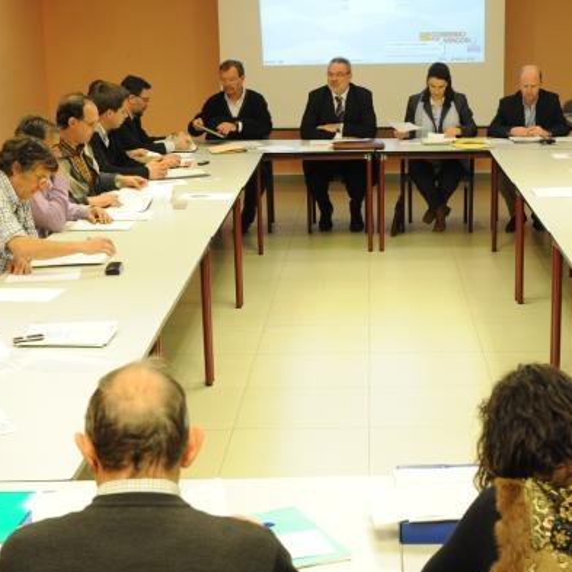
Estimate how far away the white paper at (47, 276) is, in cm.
531.6
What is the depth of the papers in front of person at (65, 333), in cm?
429.5
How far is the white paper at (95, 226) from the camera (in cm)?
643.8
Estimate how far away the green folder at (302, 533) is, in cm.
276.2
